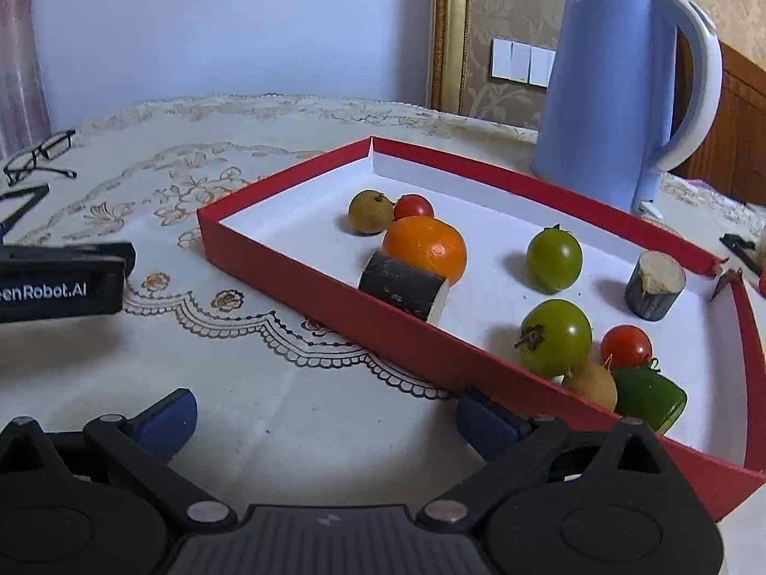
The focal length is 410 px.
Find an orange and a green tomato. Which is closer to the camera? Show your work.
Orange: at (427, 243), depth: about 19.5 cm
Green tomato: at (553, 344), depth: about 14.7 cm
Comparison: 14.7 < 19.5
Answer: green tomato
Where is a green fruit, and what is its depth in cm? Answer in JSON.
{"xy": [650, 397], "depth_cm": 11.9}
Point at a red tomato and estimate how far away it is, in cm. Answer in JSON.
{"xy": [625, 344], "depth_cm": 15.1}
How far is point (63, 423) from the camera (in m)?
0.146
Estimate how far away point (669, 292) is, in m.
0.168
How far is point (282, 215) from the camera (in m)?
0.280
